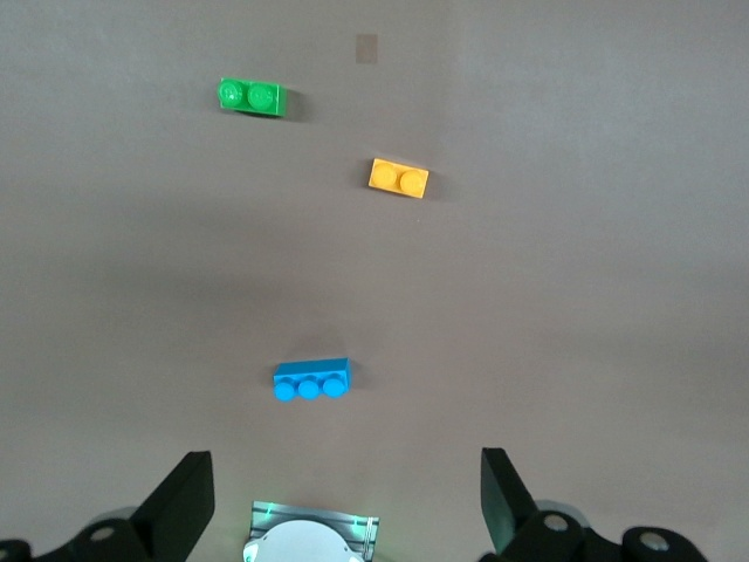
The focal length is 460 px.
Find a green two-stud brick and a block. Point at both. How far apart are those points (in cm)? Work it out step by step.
Green two-stud brick: at (263, 98), depth ≈ 47.1 cm
Block: at (308, 379), depth ≈ 58.1 cm
Difference across the image ≈ 31.7 cm
Depth difference = 58.1 − 47.1 = 11.0 cm
Distance = √(difference across the image² + depth difference²) = √(31.7² + 11.0²) = 33.6 cm
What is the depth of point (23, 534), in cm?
72.1
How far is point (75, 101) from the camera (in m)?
0.525
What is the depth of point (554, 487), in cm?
66.9
